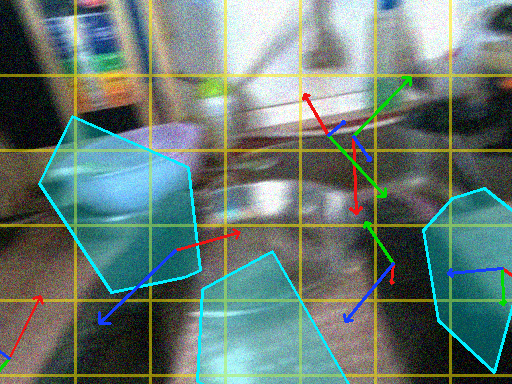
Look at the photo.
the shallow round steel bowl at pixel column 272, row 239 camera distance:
259 millimeters
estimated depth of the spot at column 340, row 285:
202 millimeters
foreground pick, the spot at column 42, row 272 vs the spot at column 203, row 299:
the spot at column 203, row 299
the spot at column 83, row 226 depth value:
276 millimeters
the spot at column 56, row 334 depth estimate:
201 millimeters
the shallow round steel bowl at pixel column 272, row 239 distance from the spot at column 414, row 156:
435 millimeters
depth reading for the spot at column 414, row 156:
579 millimeters
